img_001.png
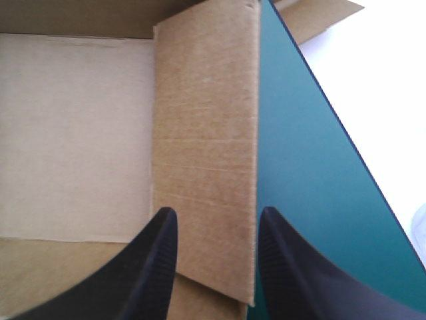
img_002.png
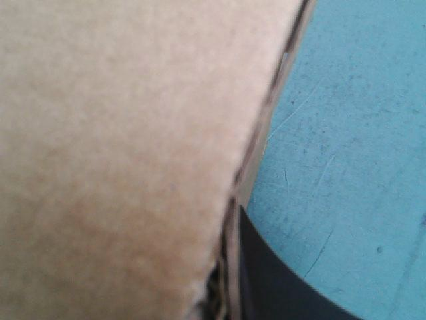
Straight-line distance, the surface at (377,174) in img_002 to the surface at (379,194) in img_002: 0.014 meters.
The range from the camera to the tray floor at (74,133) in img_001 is 0.292 meters.
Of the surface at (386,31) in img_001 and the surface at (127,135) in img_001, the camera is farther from the surface at (386,31) in img_001.
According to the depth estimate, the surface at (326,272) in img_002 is 0.218 meters from the camera.
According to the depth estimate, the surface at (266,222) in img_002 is 0.227 meters from the camera.
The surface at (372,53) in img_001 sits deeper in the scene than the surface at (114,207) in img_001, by 0.073 meters.
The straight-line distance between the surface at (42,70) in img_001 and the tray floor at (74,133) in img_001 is 0.063 meters.
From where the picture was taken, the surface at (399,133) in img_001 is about 0.357 meters away.
